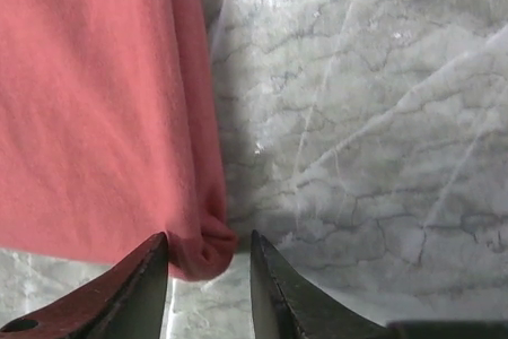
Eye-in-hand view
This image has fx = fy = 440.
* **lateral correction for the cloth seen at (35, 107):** left
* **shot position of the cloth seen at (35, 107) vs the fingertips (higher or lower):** higher
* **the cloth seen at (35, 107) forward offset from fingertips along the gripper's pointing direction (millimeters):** 47
